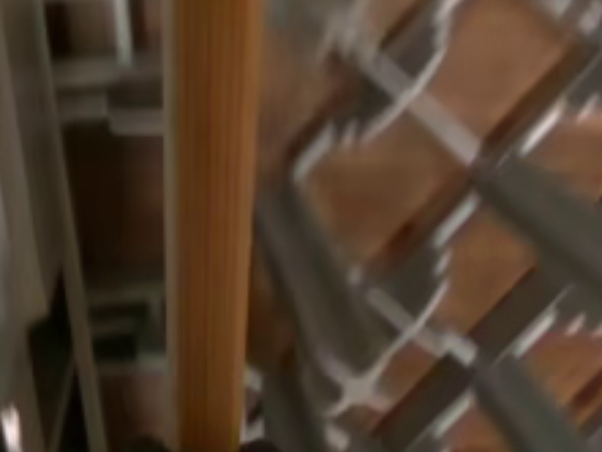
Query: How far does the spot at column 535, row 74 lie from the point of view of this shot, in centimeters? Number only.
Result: 21.3
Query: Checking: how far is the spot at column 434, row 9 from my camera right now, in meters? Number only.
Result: 0.192
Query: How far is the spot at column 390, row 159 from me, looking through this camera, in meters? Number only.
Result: 0.214
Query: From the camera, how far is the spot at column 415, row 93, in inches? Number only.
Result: 8.1
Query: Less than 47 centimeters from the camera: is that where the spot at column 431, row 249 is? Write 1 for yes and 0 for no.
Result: 1
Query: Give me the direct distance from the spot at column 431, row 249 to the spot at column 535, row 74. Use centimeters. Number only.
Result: 4.8
